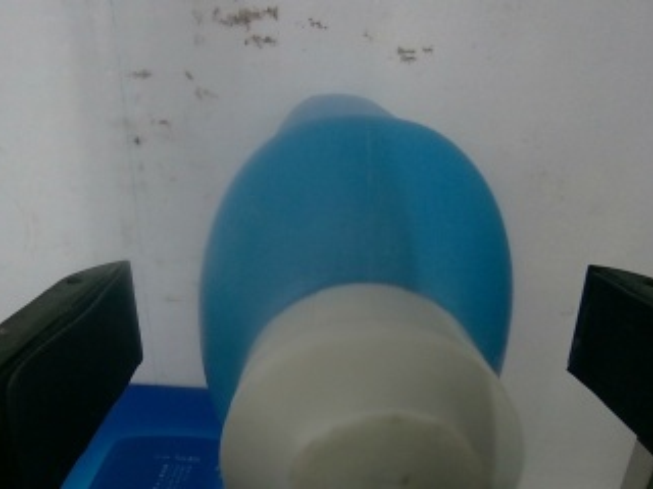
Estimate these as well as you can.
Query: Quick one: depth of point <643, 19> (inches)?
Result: roughly 8 in
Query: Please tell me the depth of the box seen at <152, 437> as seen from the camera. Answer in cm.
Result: roughly 22 cm
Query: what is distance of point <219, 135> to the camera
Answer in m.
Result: roughly 0.22 m
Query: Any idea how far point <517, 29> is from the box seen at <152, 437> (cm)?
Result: roughly 27 cm
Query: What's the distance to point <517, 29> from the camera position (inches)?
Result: roughly 8 in
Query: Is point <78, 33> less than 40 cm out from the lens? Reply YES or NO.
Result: YES
